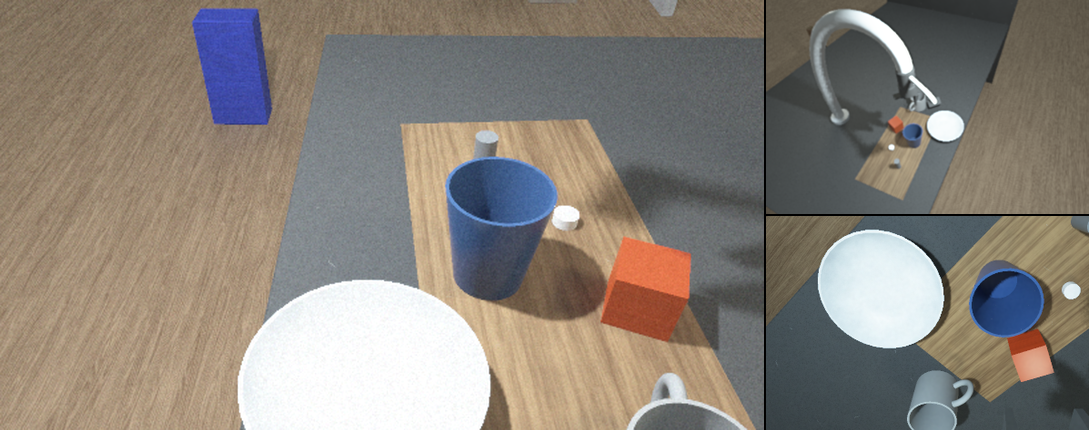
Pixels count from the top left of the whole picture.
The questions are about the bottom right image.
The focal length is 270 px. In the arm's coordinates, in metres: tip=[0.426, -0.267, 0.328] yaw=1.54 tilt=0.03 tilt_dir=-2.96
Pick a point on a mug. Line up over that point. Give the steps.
Mug: pixel (936, 415)
Going straight down, the gripper lands at: (996, 275)
Gap right in the picture ≈ -0.093 m
Gap up in the picture ≈ -0.248 m
Picture right, in the arm's axes = (cos(yaw), sin(yaw)) = (cos(1.54), sin(1.54)) = (0.031, 1.000)
Picture up, in the arm's axes = (-sin(yaw), cos(yaw)) = (-1.000, 0.031)
Move = gap right * picture right + gap up * picture up = -0.093 * (0.031, 1.000) + (-0.248) * (-1.000, 0.031) = (0.245, -0.101) m
Goal = tip + move = (0.426, -0.267) + (0.245, -0.101) = (0.671, -0.368) m
Distance to move = sqrt(0.245^2 + (-0.101)^2) = 0.265 m
Already lined up (within 0.02 m)? 0.265 >= 0.02, so no
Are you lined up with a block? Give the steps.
Block: pixel (1030, 355)
Going straight down, the gripper lands at: (996, 275)
Gap right in the picture ≈ 0.051 m
Gap up in the picture ≈ -0.105 m
Picture right, in the arm's axes = (cos(yaw), sin(yaw)) = (cos(1.54), sin(1.54)) = (0.031, 1.000)
Picture up, in the arm's axes = (-sin(yaw), cos(yaw)) = (-1.000, 0.031)
Move = gap right * picture right + gap up * picture up = 0.051 * (0.031, 1.000) + (-0.105) * (-1.000, 0.031) = (0.107, 0.048) m
Goal = tip + move = (0.426, -0.267) + (0.107, 0.048) = (0.533, -0.219) m
Distance to move = sqrt(0.107^2 + 0.048^2) = 0.117 m
Lined up (within 0.02 m)? 0.117 >= 0.02, so no
